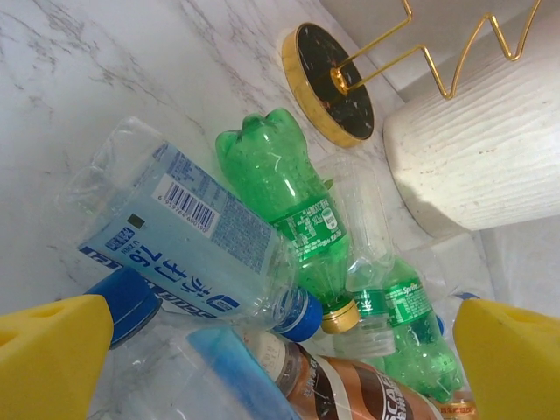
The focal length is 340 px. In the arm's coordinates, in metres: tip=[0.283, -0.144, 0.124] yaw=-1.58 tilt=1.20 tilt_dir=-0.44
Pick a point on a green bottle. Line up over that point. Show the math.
Green bottle: at (289, 188)
Spot straight below the gripper: (113, 344)
Offset right in the picture ≈ 0.069 m
Offset up in the picture ≈ 0.098 m
Picture right, in the arm's axes = (cos(yaw), sin(yaw)) = (cos(-1.58), sin(-1.58)) = (-0.009, -1.000)
Picture up, in the arm's axes = (-sin(yaw), cos(yaw)) = (1.000, -0.009)
Move = offset right * picture right + offset up * picture up = 0.069 * (-0.009, -1.000) + 0.098 * (1.000, -0.009) = (0.097, -0.070) m
New position = tip + move = (0.283, -0.144) + (0.097, -0.070) = (0.380, -0.214) m
Length of the move = sqrt(0.097^2 + (-0.070)^2) = 0.120 m
Already lined up (within 0.02 m)? 0.120 >= 0.02, so no
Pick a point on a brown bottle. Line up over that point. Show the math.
Brown bottle: at (350, 385)
Spot straight below the gripper: (113, 344)
Offset right in the picture ≈ 0.130 m
Offset up in the picture ≈ -0.015 m
Picture right, in the arm's axes = (cos(yaw), sin(yaw)) = (cos(-1.58), sin(-1.58)) = (-0.009, -1.000)
Picture up, in the arm's axes = (-sin(yaw), cos(yaw)) = (1.000, -0.009)
Move = offset right * picture right + offset up * picture up = 0.130 * (-0.009, -1.000) + (-0.015) * (1.000, -0.009) = (-0.016, -0.130) m
New position = tip + move = (0.283, -0.144) + (-0.016, -0.130) = (0.267, -0.274) m
Length of the move = sqrt((-0.016)^2 + (-0.130)^2) = 0.131 m
Already lined up (within 0.02 m)? 0.131 >= 0.02, so no
